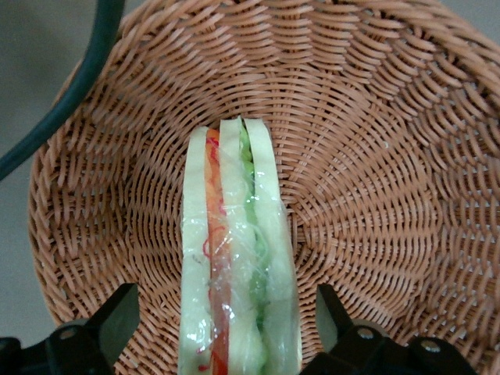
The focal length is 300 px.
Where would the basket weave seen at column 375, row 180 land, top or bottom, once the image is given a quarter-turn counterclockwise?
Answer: top
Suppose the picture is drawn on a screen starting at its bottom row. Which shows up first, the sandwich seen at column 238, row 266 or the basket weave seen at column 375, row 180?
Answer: the sandwich
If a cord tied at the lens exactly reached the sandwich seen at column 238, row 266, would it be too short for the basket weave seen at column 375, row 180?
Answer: yes
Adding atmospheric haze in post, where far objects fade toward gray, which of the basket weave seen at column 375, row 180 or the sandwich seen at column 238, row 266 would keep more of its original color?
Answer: the sandwich
